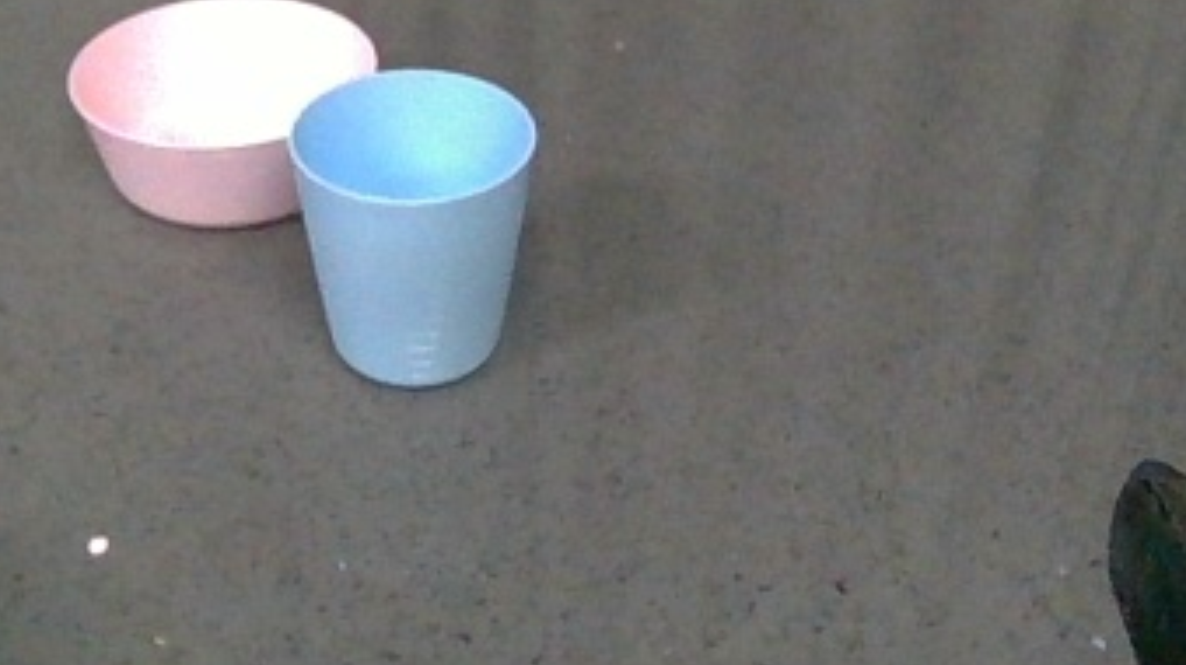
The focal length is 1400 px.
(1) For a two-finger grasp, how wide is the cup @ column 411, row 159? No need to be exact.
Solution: To fit around the cup @ column 411, row 159, the fingers should spread 6 cm.
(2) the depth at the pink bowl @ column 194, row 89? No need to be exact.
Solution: The z-distance from the camera to the pink bowl @ column 194, row 89 is 58 cm.
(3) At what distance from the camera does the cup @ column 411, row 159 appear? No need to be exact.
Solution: The distance between the lens and the cup @ column 411, row 159 is 47 cm.
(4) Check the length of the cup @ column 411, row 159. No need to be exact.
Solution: In the real world, the longest dimension of the cup @ column 411, row 159 is about 10 cm.
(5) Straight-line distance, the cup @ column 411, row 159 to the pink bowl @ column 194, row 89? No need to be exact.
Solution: distance from the cup @ column 411, row 159 to the pink bowl @ column 194, row 89 is roughly 15 cm
